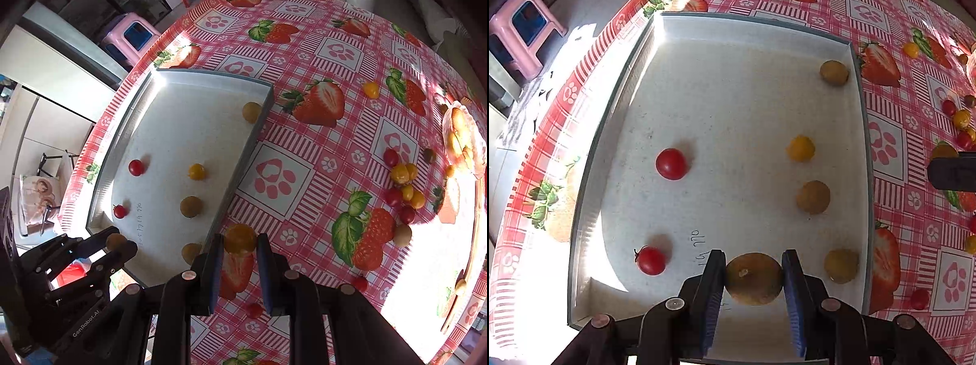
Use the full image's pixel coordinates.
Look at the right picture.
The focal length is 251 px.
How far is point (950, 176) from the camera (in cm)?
11.3
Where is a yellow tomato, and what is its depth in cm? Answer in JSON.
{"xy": [800, 149], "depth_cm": 19.0}
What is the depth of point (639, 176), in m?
0.18
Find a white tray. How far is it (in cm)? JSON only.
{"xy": [621, 88], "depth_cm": 17.6}
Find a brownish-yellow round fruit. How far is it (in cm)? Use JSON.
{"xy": [754, 278], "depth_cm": 10.1}
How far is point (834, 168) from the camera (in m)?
0.20
